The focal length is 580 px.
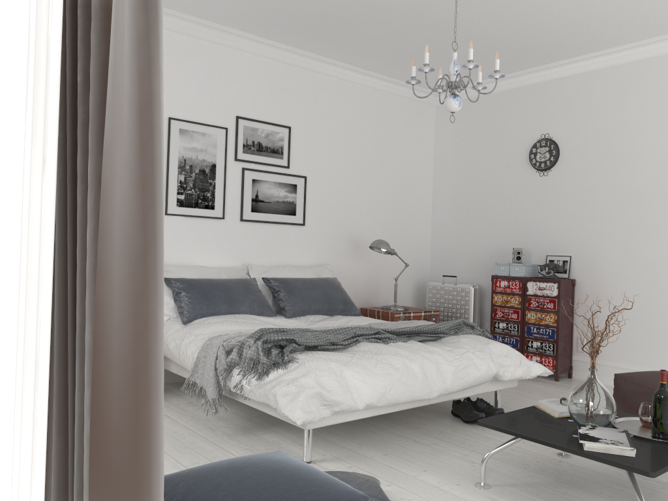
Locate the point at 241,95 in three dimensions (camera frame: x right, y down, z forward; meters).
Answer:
(-0.83, -1.40, 5.22)

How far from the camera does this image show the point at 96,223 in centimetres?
75

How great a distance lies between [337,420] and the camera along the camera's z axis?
3.03 metres

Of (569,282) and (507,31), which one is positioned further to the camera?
(569,282)

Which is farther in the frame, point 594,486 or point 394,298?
point 394,298

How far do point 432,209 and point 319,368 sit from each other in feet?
13.8

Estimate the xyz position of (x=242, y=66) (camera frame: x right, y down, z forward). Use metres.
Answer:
(-0.82, -1.66, 5.22)

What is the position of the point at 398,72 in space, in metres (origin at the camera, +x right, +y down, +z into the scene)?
(0.68, -1.88, 6.08)

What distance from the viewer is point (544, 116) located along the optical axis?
5.78m

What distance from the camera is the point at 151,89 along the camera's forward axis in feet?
2.47

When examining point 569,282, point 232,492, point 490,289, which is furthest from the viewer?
point 490,289

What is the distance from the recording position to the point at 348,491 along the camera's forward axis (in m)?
1.76

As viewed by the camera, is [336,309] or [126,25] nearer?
[126,25]

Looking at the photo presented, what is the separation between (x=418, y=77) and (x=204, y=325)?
3712 mm

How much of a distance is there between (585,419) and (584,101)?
3756 millimetres

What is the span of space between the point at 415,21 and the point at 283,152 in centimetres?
168

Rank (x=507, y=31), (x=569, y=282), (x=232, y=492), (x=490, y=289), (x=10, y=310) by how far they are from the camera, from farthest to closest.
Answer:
1. (x=490, y=289)
2. (x=569, y=282)
3. (x=507, y=31)
4. (x=232, y=492)
5. (x=10, y=310)

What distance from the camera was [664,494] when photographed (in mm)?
2776

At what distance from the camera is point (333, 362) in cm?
310

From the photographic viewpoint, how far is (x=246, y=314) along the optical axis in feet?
14.7

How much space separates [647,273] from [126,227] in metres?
5.19

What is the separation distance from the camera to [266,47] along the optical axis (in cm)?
535

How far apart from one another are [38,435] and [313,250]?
16.9 feet
